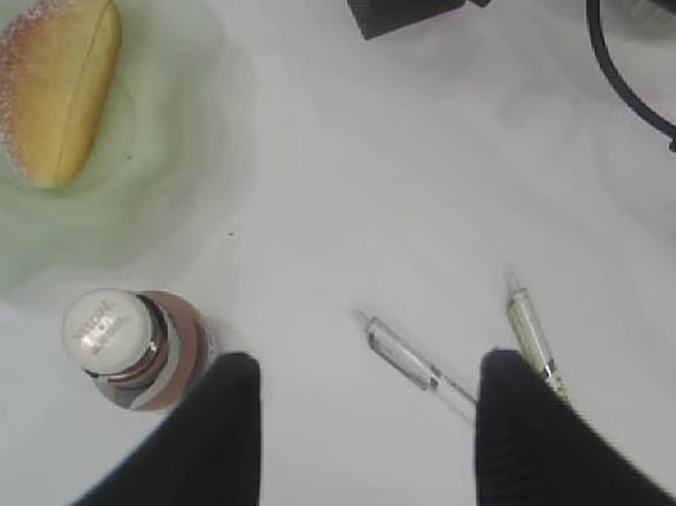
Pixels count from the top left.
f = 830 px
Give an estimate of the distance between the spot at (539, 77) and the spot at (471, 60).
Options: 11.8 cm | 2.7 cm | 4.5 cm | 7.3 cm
4.5 cm
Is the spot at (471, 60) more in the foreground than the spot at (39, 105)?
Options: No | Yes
No
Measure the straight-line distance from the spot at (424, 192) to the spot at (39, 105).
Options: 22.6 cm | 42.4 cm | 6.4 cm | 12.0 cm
22.6 cm
